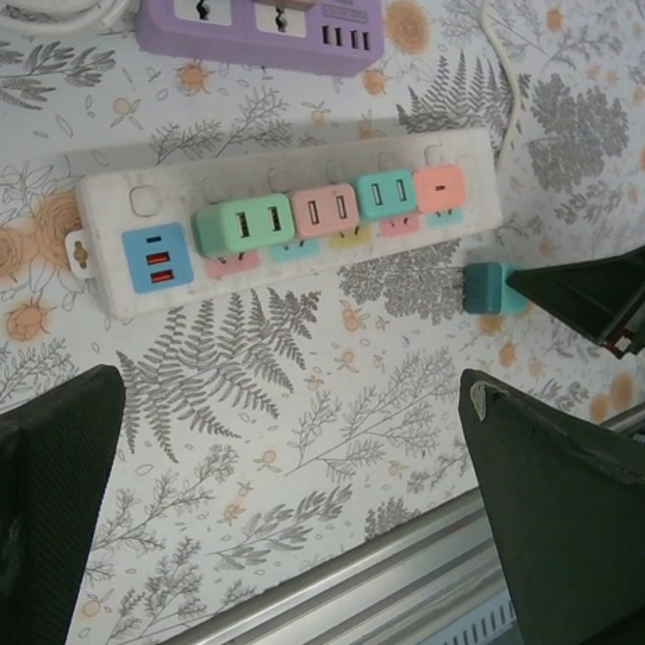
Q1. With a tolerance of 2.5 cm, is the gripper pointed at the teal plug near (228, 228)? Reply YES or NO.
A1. NO

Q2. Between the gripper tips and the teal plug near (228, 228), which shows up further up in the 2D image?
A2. the teal plug near (228, 228)

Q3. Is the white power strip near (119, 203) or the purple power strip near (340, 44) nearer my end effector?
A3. the white power strip

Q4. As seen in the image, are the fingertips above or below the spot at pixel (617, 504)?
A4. above

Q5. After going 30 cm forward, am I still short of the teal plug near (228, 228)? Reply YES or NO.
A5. NO

